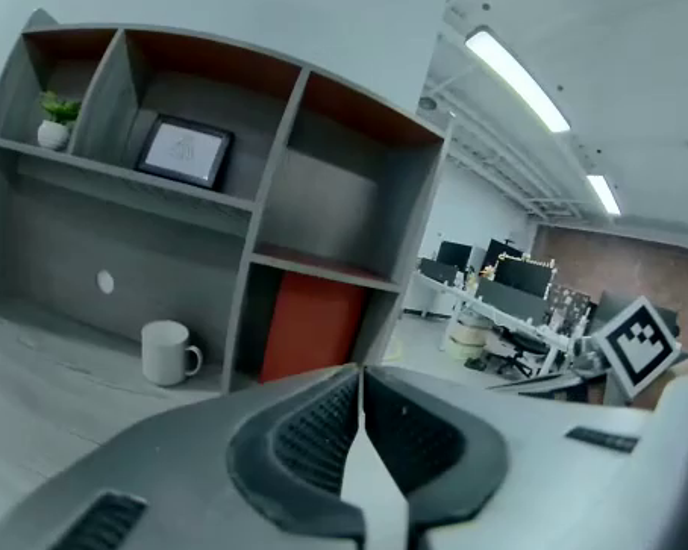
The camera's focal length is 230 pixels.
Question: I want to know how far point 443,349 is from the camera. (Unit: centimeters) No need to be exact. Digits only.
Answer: 270

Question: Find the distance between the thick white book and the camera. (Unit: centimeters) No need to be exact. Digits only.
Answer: not in view

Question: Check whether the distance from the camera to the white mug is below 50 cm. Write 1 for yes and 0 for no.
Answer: 1

